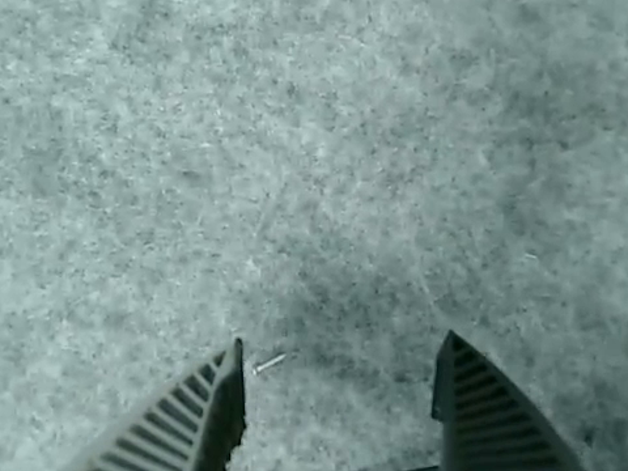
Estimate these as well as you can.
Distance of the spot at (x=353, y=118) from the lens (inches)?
approx. 6.2 in
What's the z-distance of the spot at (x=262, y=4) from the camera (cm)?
approx. 15.8 cm
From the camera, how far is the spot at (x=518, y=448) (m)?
approx. 0.082 m
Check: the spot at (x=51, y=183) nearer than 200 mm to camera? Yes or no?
yes
